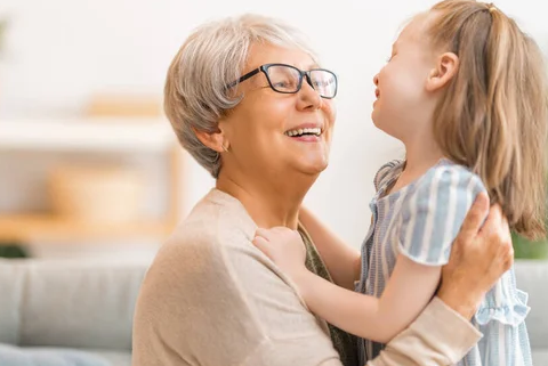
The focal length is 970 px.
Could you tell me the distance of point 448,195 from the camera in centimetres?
131

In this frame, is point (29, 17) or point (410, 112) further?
point (29, 17)

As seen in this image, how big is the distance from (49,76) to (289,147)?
3.14m

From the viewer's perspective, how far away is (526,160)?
4.58ft

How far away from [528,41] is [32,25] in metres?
3.45

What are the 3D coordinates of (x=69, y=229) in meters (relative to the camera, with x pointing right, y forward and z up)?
(-0.88, 4.18, -0.20)

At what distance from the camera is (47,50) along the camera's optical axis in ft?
14.8

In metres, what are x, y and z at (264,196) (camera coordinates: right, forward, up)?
(-0.02, 1.62, -0.02)

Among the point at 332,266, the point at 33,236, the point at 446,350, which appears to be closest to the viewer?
the point at 446,350

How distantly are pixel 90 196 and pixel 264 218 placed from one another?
8.78 ft

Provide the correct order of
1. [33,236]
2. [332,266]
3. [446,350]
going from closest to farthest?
[446,350] < [332,266] < [33,236]

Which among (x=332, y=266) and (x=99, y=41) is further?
(x=99, y=41)

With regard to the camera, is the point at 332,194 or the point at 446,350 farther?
the point at 332,194

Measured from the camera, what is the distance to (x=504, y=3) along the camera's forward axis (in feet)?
14.7

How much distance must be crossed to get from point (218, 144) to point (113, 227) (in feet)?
8.66

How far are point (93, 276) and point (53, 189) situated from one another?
2.05 m

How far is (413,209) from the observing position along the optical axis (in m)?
1.33

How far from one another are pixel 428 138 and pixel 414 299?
0.82ft

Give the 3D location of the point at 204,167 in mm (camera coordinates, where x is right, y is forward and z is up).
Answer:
(-123, 1727, 28)

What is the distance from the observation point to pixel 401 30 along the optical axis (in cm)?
154

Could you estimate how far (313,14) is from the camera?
4.52 meters

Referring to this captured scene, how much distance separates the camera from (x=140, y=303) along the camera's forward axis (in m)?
1.50

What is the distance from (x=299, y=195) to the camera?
1.65 meters
